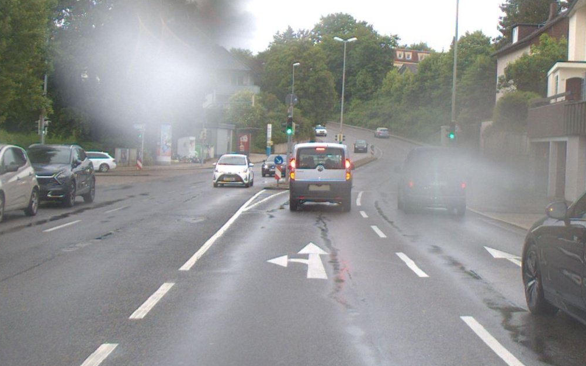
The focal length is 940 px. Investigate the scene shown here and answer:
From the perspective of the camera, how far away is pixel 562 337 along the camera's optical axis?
823 centimetres

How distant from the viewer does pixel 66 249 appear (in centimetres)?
1521

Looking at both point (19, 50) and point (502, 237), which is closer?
point (502, 237)

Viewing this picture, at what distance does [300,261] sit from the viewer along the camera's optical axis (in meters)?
13.7

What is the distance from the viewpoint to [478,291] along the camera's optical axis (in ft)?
36.3

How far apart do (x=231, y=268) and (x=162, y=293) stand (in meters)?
2.35

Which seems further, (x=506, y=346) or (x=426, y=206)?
(x=426, y=206)

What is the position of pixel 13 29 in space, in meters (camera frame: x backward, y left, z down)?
(-30.86, 9.04, -4.73)

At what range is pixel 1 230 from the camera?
18138mm

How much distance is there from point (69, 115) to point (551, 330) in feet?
224

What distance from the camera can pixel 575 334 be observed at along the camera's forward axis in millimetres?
8334

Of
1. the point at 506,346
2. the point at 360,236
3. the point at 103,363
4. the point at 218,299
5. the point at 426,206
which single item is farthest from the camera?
the point at 426,206

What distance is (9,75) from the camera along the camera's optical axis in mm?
31385

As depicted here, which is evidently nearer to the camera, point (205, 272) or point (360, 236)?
point (205, 272)

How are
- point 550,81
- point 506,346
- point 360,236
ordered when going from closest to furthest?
point 506,346
point 360,236
point 550,81

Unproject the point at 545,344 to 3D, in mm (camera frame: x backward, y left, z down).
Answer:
(-7872, -2124, 1295)

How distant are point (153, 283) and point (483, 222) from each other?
1315 cm

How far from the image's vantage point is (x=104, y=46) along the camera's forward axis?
245 ft

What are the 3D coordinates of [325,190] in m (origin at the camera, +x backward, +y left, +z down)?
(-26.06, -0.92, 0.20)

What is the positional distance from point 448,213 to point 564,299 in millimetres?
17793

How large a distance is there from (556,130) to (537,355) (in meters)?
31.1

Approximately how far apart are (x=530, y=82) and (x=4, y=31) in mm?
32478

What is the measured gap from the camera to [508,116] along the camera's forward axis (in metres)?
49.4
